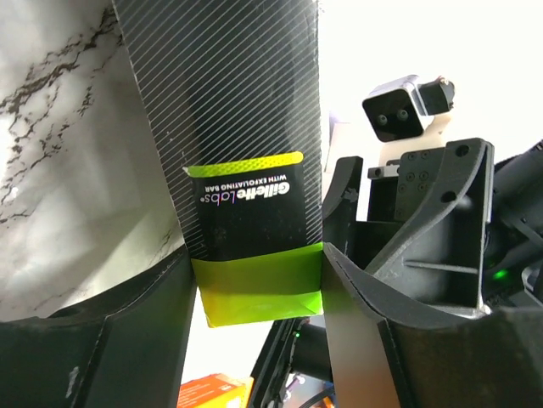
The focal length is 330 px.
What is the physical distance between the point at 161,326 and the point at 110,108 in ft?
0.313

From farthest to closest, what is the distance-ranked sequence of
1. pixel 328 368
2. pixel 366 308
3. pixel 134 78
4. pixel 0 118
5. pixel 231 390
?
pixel 328 368, pixel 231 390, pixel 134 78, pixel 0 118, pixel 366 308

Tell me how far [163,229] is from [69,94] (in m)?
0.082

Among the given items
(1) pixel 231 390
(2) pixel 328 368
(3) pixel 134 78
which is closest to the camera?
(3) pixel 134 78

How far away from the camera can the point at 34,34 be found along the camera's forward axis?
0.354ft

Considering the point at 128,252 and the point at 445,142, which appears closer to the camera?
the point at 128,252

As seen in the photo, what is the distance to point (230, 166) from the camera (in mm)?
112

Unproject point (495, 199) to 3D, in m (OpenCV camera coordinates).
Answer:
(0.168, -0.007, 0.249)

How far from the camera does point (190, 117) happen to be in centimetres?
10.4

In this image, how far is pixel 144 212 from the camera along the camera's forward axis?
0.544 feet

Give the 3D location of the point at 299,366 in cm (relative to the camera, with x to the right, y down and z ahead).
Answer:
(3.3, 20.0, 41.9)

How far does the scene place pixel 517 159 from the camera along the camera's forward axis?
0.815 feet

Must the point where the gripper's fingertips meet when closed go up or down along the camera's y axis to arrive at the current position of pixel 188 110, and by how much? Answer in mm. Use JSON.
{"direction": "up", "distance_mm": 49}

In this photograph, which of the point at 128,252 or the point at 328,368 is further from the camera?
the point at 328,368

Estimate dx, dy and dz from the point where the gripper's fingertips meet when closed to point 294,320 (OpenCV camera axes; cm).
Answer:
(3.4, 12.8, 28.6)

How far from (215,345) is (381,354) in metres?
0.219

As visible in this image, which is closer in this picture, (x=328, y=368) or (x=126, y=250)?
(x=126, y=250)

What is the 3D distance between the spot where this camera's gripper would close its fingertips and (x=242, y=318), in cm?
3.0

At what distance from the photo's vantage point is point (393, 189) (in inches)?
10.21

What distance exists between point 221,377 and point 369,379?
216mm

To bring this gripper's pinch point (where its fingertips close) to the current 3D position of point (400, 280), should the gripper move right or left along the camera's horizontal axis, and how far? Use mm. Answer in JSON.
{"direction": "right", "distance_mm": 71}

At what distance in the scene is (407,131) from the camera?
0.832ft

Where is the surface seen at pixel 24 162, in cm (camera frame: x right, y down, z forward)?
(-8.4, -1.5, 11.0)

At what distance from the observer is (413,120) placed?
24.4 cm

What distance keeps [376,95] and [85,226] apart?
0.699 feet

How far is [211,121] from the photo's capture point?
10.5 cm

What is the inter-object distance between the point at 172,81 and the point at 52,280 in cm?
8.9
